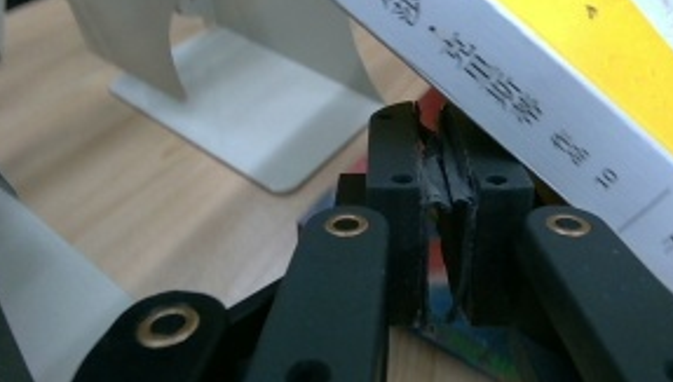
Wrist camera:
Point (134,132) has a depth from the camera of 27.5 cm.
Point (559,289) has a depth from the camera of 6.5 cm.
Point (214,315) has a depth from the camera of 6.5 cm.
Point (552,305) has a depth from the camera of 6.7 cm.
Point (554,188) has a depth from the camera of 8.9 cm.
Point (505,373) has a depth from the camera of 17.5 cm.
